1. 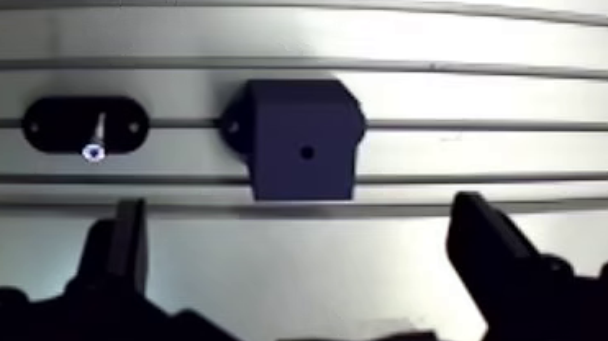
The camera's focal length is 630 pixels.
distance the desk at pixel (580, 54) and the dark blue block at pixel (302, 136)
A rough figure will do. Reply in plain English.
Straight-line distance, the desk at pixel (580, 54) to the dark blue block at pixel (302, 136): 28 centimetres.
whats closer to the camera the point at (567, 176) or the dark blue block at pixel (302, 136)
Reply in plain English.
Of the point at (567, 176) and the dark blue block at pixel (302, 136), the one in front from the camera's view is the dark blue block at pixel (302, 136).
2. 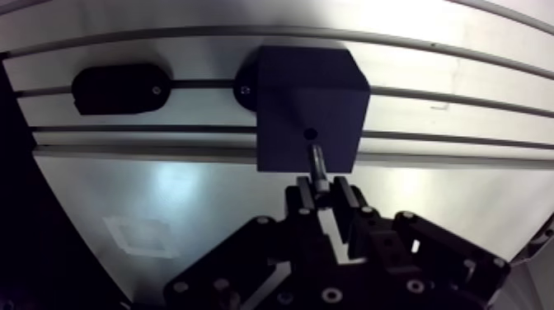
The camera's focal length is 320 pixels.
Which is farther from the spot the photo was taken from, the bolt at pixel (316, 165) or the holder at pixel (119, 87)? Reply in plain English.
Of the two, the bolt at pixel (316, 165) and the holder at pixel (119, 87), the farther is the holder.
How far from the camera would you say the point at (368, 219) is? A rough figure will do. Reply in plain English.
Along the camera's viewing axis, the point at (368, 219) is 13 centimetres out.
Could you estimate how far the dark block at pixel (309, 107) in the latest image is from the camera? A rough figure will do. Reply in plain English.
The dark block at pixel (309, 107) in the latest image sits 20 centimetres from the camera.
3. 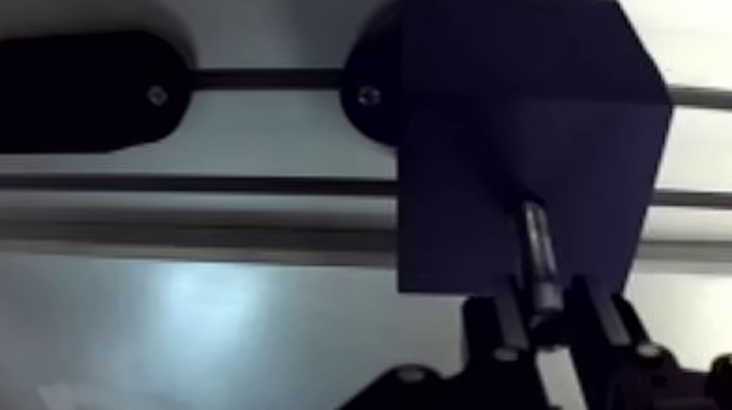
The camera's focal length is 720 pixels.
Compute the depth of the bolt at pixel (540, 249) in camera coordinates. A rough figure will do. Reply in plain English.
The camera is separated from the bolt at pixel (540, 249) by 18 centimetres.
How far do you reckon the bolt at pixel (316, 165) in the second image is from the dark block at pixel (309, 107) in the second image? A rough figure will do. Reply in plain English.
A straight line from the bolt at pixel (316, 165) in the second image to the dark block at pixel (309, 107) in the second image would be 4 centimetres long.
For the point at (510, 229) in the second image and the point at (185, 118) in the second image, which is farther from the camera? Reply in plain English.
As for the point at (510, 229) in the second image and the point at (185, 118) in the second image, the farther away is the point at (510, 229) in the second image.
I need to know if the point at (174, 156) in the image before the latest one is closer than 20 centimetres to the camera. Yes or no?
No
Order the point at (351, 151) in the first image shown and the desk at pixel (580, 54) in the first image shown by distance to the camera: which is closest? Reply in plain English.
Between the point at (351, 151) in the first image shown and the desk at pixel (580, 54) in the first image shown, the one more in the foreground is the point at (351, 151) in the first image shown.
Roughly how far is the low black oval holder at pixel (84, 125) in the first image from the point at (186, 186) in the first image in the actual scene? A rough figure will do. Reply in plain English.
The real-world distance between the low black oval holder at pixel (84, 125) in the first image and the point at (186, 186) in the first image is approximately 10 centimetres.
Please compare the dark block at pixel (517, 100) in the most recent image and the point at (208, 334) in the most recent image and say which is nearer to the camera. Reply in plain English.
Out of the dark block at pixel (517, 100) in the most recent image and the point at (208, 334) in the most recent image, closest to the camera is the dark block at pixel (517, 100) in the most recent image.
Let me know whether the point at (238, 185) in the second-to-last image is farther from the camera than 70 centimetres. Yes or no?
No
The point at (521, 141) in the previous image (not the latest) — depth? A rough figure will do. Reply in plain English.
The point at (521, 141) in the previous image (not the latest) sits 30 centimetres from the camera.
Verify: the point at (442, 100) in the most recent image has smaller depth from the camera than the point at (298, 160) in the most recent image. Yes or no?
Yes
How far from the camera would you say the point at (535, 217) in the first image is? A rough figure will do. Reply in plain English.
Seen from the camera, the point at (535, 217) in the first image lies at a depth of 57 centimetres.
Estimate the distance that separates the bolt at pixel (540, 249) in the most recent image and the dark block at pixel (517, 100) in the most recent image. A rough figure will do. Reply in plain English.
Going straight from the bolt at pixel (540, 249) in the most recent image to the dark block at pixel (517, 100) in the most recent image covers 4 centimetres.
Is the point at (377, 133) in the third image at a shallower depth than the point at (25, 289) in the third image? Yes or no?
Yes
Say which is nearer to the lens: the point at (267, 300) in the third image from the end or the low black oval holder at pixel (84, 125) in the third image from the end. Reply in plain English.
Comparing the point at (267, 300) in the third image from the end with the low black oval holder at pixel (84, 125) in the third image from the end, the nearer to the camera is the low black oval holder at pixel (84, 125) in the third image from the end.
